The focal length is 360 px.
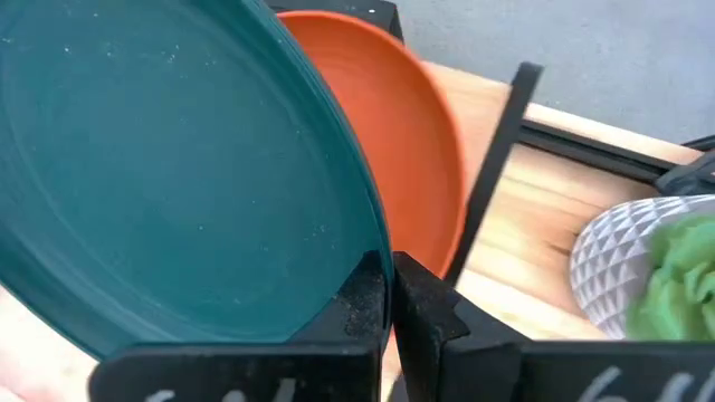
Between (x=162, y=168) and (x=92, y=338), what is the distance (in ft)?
0.30

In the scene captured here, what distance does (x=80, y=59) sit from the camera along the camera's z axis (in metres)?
0.11

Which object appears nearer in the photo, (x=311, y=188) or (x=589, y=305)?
(x=311, y=188)

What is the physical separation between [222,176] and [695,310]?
256 mm

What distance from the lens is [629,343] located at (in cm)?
3.6

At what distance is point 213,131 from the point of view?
115mm

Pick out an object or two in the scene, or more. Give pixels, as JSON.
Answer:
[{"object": "orange plate", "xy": [419, 145]}]

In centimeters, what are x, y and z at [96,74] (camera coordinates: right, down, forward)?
(-8.3, -4.1, 11.5)

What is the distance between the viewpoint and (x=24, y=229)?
0.489 ft

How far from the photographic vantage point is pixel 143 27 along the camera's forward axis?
103mm

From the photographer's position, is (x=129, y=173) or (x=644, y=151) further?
(x=644, y=151)

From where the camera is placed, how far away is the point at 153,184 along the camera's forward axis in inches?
5.18

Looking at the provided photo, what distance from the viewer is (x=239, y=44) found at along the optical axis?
0.316ft

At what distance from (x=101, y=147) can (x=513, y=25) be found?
114.3 centimetres

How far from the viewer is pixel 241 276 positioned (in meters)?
0.14

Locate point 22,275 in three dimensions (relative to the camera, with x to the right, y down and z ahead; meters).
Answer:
(-0.141, 0.031, 0.153)

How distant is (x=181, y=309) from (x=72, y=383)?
483 mm

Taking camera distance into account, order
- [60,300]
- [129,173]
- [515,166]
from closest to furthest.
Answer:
[129,173], [60,300], [515,166]
